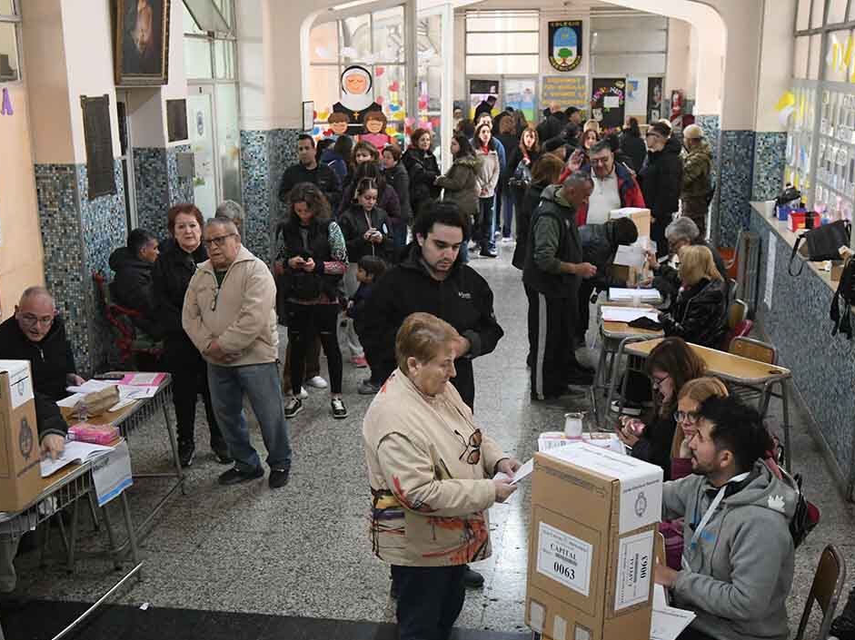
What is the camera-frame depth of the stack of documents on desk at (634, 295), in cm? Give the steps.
Edge pixels: (607, 296), (661, 297)
True span across the view ≈ 38.7 cm
Span in the image = sqrt((661 - 607)^2 + (297 - 296)^2) = 54 px
Focal length ≈ 1070 px
Depth = focal length * true span / span in the image = 1070 * 38.7 / 54 = 766.8 cm
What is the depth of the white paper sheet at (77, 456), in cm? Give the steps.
Edge pixels: (40, 475), (114, 446)
True span across the view ≈ 34.9 cm
Span in the image = sqrt((114 - 40)^2 + (475 - 446)^2) = 79 px
Depth = focal length * true span / span in the image = 1070 * 34.9 / 79 = 472.7 cm
